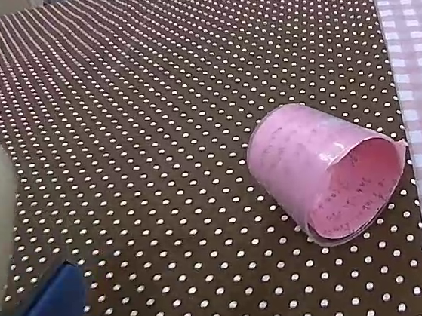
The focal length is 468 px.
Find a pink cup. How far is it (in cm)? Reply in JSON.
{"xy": [328, 173], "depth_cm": 23.3}
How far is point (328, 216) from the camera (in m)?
0.248
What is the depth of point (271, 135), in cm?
26.5
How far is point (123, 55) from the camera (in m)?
0.485
